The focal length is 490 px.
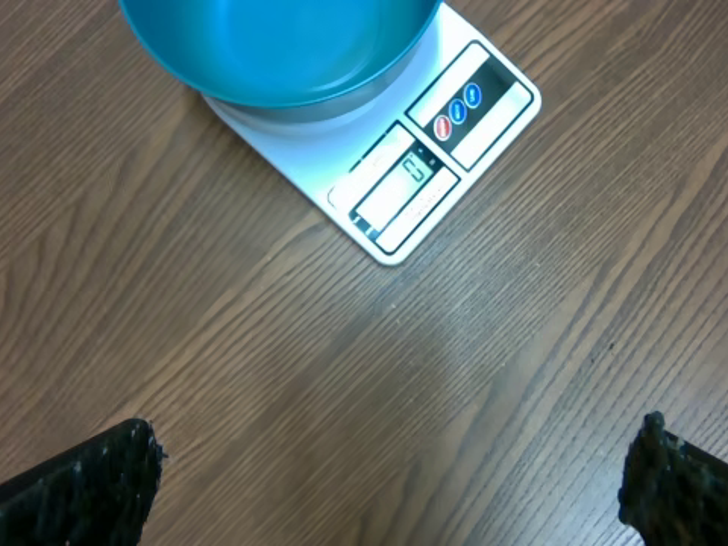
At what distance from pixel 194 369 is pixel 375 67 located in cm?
22.3

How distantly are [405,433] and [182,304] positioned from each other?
169 mm

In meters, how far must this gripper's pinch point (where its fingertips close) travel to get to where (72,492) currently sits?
0.05

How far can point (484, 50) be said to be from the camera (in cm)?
31.1

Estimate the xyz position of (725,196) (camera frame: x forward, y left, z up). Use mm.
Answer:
(309, -241, 51)

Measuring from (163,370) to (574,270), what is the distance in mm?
277

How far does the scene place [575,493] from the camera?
30.2 cm

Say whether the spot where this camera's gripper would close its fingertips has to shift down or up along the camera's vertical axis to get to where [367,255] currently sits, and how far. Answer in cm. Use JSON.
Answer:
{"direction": "up", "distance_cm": 4.5}

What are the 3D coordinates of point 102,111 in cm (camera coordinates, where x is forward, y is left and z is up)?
(35.2, 18.0, 11.2)

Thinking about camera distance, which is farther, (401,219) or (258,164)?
(258,164)

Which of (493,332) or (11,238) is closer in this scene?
(493,332)

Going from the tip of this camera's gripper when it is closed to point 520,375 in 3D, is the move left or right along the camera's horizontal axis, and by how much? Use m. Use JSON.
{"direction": "right", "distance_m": 0.096}

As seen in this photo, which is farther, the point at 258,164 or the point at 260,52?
the point at 258,164

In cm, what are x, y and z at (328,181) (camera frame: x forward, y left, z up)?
(31.0, 2.2, 5.7)

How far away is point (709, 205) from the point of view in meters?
0.31

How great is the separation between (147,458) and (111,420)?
0.894 ft

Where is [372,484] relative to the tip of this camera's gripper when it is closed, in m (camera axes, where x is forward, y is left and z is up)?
(0.219, 0.000, -0.101)

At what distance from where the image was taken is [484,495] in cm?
30.7

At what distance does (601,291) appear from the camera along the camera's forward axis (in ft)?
1.02

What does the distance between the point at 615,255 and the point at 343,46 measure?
22.0 cm

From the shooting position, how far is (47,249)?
0.35 metres

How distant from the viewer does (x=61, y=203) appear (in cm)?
34.8

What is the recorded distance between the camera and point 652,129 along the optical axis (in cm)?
31.7

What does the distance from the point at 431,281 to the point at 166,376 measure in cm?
18.5

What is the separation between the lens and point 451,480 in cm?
31.0
